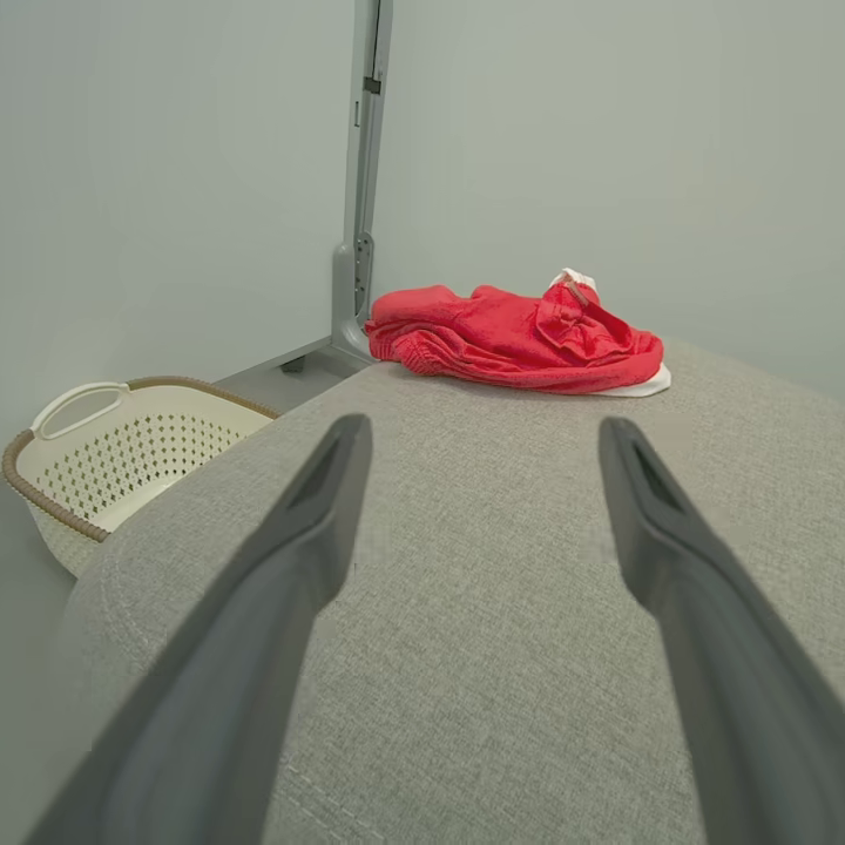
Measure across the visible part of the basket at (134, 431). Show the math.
Physical span ≈ 25.0 cm
Edges: (32, 514), (200, 380)
Span in pixels = √((200 − 32)² + (514 − 380)²) = 215 px
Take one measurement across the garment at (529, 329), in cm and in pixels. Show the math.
Physical span ≈ 23.4 cm
Edges: (366, 322), (656, 336)
Span in pixels = √((656 − 366)² + (336 − 322)²) = 290 px
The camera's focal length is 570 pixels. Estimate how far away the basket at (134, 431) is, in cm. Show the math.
Distance = focal length × physical span / span in pixels = 570 × 25.0 / 215 = 66.3 cm
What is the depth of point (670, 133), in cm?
75.4
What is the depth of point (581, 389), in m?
0.406
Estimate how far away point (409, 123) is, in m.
0.946
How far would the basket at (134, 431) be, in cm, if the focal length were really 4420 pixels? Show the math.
Distance = focal length × physical span / span in pixels = 4420 × 25.0 / 215 = 514.0 cm
